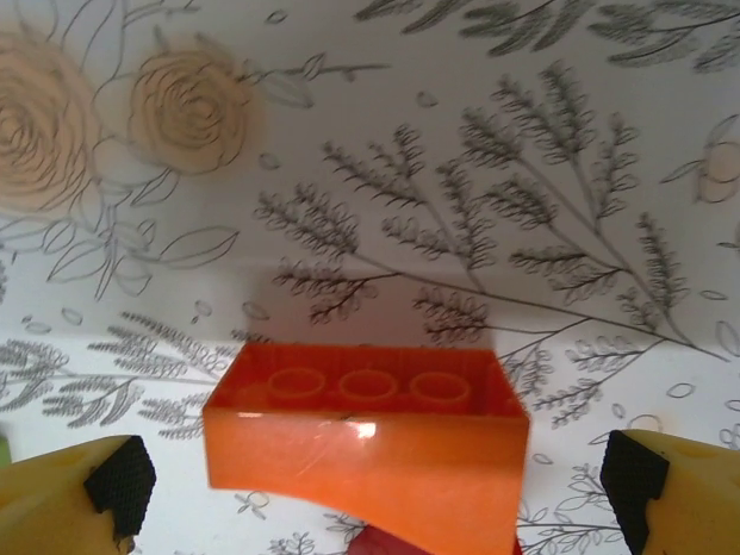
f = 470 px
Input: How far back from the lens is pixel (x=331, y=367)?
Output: Close to 11.4 cm.
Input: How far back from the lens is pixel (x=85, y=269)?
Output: Close to 11.5 cm.
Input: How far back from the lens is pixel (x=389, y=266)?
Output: Close to 11.2 cm.
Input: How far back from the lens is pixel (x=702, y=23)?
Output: Close to 9.5 cm.
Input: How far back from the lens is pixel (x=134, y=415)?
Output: Close to 12.6 cm.
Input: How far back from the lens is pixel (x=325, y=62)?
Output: Close to 10.0 cm.
